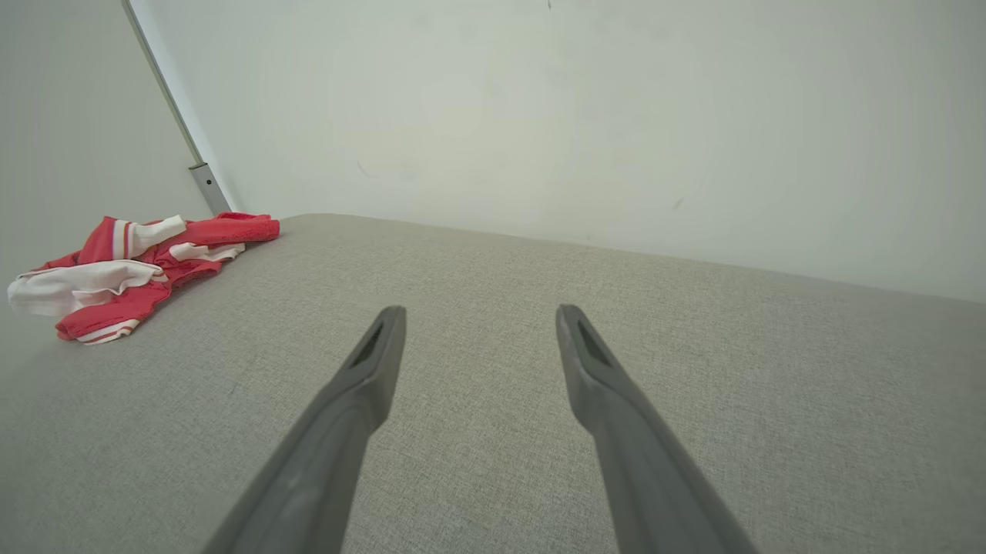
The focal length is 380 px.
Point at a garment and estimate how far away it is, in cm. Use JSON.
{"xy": [94, 285], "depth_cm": 37.1}
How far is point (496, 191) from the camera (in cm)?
61.8
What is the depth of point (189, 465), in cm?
23.5
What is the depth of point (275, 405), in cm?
26.0
